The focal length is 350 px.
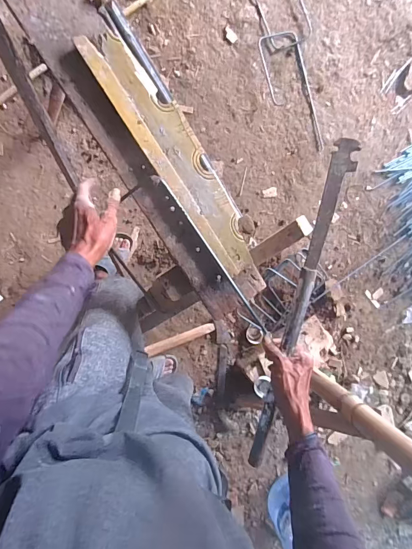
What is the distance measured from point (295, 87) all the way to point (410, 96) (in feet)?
1.801

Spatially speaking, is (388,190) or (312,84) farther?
(388,190)

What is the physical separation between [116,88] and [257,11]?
1092 mm

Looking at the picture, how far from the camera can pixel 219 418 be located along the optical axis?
1.596m

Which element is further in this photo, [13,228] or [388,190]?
[388,190]

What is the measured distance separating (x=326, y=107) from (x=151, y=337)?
3.844 ft

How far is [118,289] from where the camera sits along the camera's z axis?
83.7 centimetres

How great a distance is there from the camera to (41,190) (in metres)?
1.313

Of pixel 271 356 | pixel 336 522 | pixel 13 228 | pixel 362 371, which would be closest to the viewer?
pixel 336 522

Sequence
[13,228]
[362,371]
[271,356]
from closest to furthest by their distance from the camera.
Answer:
[271,356] → [13,228] → [362,371]

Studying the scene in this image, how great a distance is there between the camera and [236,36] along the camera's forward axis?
1334mm

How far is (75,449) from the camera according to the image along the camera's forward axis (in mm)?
376

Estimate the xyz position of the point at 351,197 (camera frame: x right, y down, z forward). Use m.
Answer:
(0.636, -0.335, 1.530)

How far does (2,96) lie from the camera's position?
1267 mm

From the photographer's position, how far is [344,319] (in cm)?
159.5

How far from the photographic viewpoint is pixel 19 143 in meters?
1.318

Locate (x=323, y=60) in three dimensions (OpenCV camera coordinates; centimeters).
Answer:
(46.3, -84.6, 138.3)

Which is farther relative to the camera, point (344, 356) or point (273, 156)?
point (344, 356)

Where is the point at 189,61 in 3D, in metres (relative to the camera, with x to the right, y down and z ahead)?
(-0.062, -0.808, 1.332)

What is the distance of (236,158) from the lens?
1.387 meters

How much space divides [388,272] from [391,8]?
3.594 feet

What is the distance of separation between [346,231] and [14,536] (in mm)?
1559

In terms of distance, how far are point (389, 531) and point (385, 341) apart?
1.090 metres
